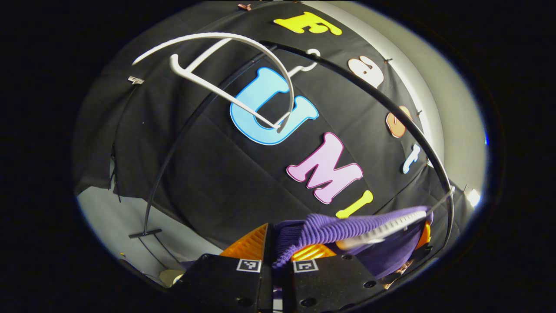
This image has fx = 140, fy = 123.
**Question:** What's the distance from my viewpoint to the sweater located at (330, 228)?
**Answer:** Roughly 0.104 metres

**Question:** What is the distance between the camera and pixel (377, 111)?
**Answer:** Roughly 0.556 metres

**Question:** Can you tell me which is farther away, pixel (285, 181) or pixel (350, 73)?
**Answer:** Pixel (285, 181)

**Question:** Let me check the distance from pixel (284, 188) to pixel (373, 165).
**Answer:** Roughly 0.520 metres

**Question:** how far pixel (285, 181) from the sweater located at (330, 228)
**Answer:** Roughly 0.516 metres

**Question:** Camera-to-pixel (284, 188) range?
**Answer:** Roughly 0.630 metres

